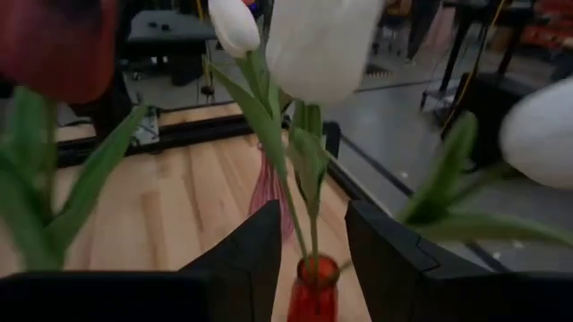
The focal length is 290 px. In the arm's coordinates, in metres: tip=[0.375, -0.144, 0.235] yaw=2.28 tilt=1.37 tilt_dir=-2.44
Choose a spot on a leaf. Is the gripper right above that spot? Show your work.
Leaf: at (106, 156)
Going straight down, the gripper lands at: (317, 211)
Error right in the picture ≈ -0.095 m
Error up in the picture ≈ 0.032 m
Picture right, in the arm's axes = (cos(yaw), sin(yaw)) = (cos(2.28), sin(2.28)) = (-0.651, 0.759)
Picture up, in the arm's axes = (-sin(yaw), cos(yaw)) = (-0.759, -0.651)
Move = error right * picture right + error up * picture up = -0.095 * (-0.651, 0.759) + 0.032 * (-0.759, -0.651) = (0.038, -0.093) m
Target = tip + move = (0.375, -0.144) + (0.038, -0.093) = (0.413, -0.237) m
Length of the move = sqrt(0.038^2 + (-0.093)^2) = 0.100 m
Lined up (within 0.02 m)? 0.100 >= 0.02, so no
